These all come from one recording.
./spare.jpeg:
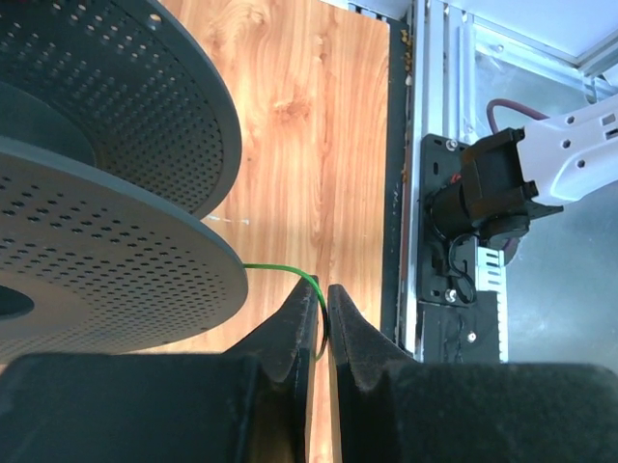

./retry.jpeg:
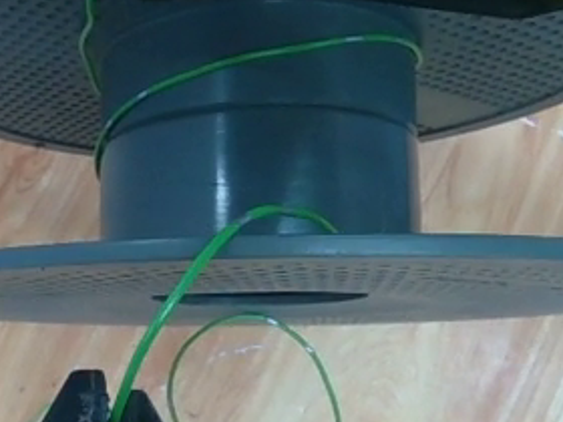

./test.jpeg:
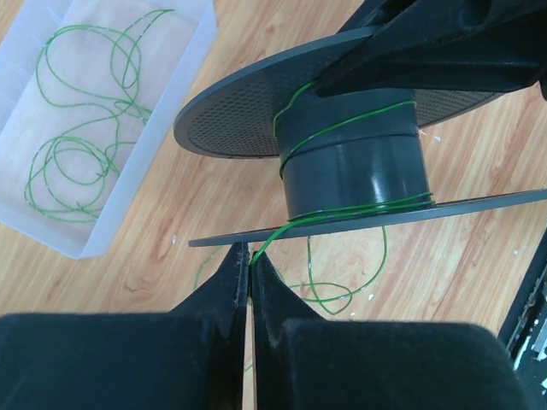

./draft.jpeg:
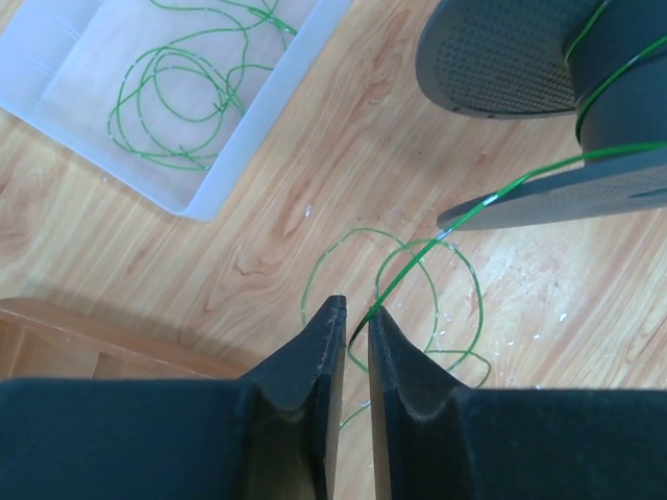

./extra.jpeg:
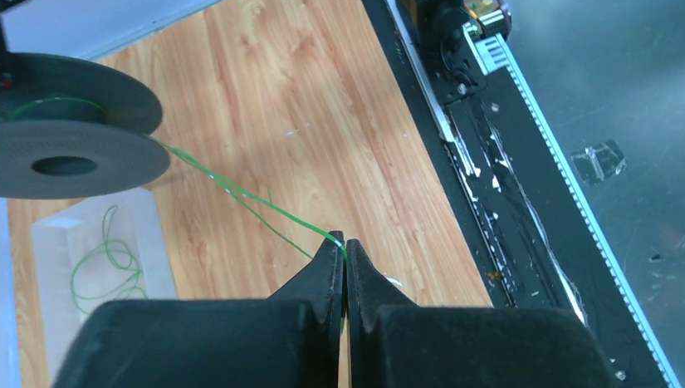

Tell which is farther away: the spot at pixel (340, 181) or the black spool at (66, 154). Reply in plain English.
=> It would be the spot at pixel (340, 181).
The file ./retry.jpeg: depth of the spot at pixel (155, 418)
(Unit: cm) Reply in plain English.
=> The depth is 12.0 cm.
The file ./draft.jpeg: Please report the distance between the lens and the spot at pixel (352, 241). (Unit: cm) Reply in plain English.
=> It's roughly 35.7 cm from the lens.
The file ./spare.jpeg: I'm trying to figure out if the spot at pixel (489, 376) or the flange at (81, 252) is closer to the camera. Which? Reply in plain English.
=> Going with the spot at pixel (489, 376).
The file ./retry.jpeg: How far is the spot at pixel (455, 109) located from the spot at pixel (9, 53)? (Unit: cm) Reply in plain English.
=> They're about 13.2 cm apart.
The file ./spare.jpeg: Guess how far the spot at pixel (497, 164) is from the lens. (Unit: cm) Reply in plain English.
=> It's roughly 34.2 cm from the lens.
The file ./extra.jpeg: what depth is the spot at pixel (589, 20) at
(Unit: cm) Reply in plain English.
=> About 48.9 cm.
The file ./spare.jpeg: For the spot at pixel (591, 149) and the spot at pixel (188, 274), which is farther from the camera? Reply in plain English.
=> The spot at pixel (591, 149) sits farther back.
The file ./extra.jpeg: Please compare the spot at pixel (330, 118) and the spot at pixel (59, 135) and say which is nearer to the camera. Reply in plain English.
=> The spot at pixel (59, 135), I think.
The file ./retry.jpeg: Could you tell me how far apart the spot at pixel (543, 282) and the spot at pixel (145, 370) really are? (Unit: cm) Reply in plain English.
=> Just about 25.5 cm.
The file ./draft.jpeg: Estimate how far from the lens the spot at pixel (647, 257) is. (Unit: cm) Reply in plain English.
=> Around 34.5 cm.
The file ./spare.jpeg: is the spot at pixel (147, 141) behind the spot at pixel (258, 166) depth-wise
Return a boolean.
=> False
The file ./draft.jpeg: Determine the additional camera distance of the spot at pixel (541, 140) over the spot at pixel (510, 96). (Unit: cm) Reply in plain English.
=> The spot at pixel (541, 140) is 14.9 cm farther back.
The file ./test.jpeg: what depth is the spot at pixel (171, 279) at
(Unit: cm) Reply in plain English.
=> I'd estimate 38.9 cm.
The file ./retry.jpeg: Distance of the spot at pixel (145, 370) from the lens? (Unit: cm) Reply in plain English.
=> About 38.8 cm.
